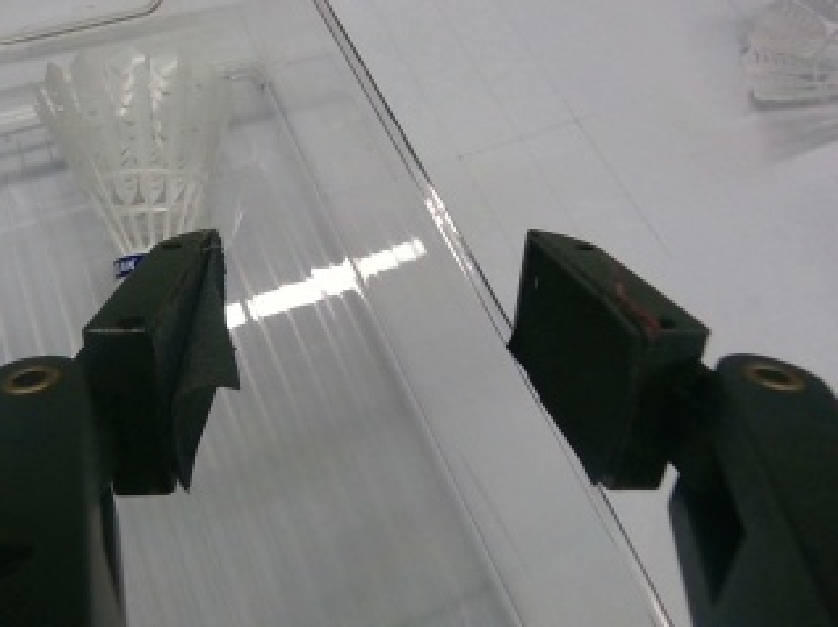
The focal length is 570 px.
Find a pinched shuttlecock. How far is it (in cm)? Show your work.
Pixel: (135, 106)
Edges: (75, 175), (229, 100)
Size in the image = √((229 - 75)² + (175 - 100)²) = 171 px
Actual size ≈ 5.4 cm
Distance = focal length × actual size / size in the image = 570 × 5.4 / 171 = 18.0 cm
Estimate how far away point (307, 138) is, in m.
0.237
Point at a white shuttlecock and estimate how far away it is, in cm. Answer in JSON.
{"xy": [826, 38], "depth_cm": 25.2}
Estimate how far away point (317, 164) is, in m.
0.233
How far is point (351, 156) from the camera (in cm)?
23.6
